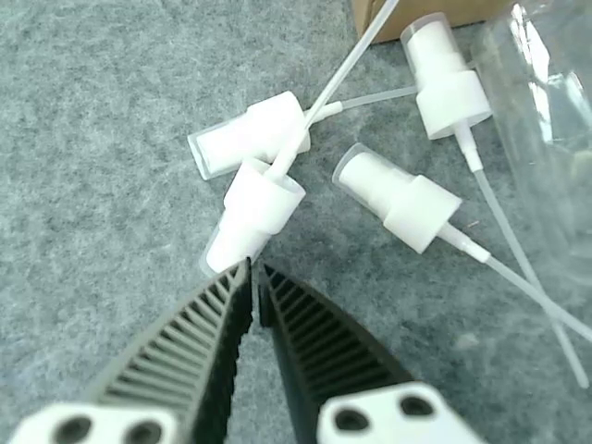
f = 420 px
Q1. closer one? the surface at (86, 210) / the surface at (304, 365)
Use a full sentence.
A1. Between the surface at (86, 210) and the surface at (304, 365), the one more in the foreground is the surface at (304, 365).

Q2. Depth reading at the desk near (92, 185)? No need to be exact. Use a full sentence.
A2. Measured from the camera, the desk near (92, 185) is 154 mm away.

Q3. Would you say the surface at (231, 280) sits under 190 mm away from the camera? (Y/N)
A3. Y

